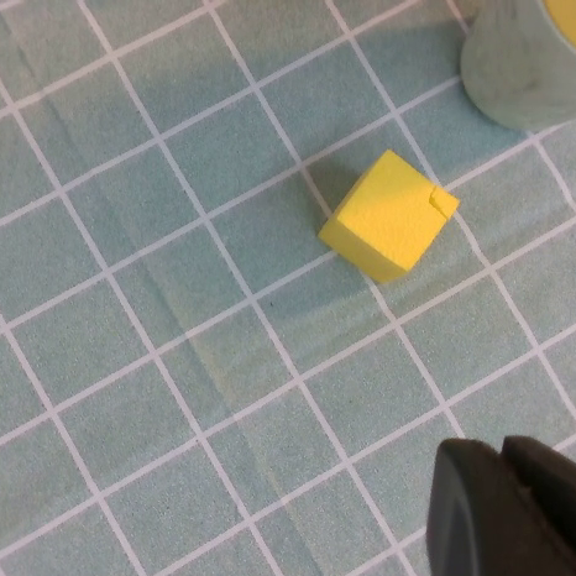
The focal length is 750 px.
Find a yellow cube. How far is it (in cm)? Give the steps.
Position in the image: (394, 210)
Edge pixels: (355, 264), (420, 175)
Span in the image = sqrt((420 - 355)**2 + (264 - 175)**2) = 110 px
Real span ~ 4.5 cm
Depth = focal length * real span / span in the image = 750 * 4.5 / 110 = 30.7 cm
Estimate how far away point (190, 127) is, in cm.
33.3
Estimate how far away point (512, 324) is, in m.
0.333
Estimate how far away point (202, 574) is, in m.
0.312
